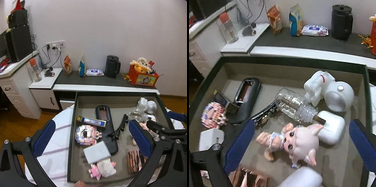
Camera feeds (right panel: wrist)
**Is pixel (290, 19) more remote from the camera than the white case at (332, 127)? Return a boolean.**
true

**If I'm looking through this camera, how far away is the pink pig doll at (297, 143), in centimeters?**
roughly 13.0 cm

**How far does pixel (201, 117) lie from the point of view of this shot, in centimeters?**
roughly 21.3 cm

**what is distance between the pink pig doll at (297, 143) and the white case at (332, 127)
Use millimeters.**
roughly 54 mm

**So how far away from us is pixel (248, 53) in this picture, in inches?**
roughly 33.7 in

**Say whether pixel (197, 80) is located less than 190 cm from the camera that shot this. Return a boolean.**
true

